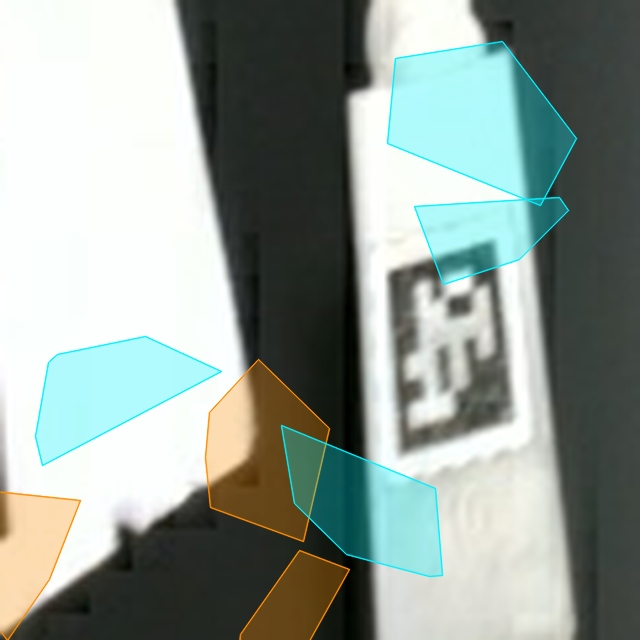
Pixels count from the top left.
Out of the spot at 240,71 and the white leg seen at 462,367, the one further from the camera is the spot at 240,71.
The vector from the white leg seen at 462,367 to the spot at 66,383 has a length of 91 mm.
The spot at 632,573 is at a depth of 152 mm.
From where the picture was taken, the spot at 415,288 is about 144 mm away.
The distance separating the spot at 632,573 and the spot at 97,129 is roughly 132 mm.
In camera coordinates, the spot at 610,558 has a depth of 153 mm.
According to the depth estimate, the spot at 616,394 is 162 mm from the camera.
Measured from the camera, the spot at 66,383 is 187 mm away.
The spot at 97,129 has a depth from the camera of 204 mm.
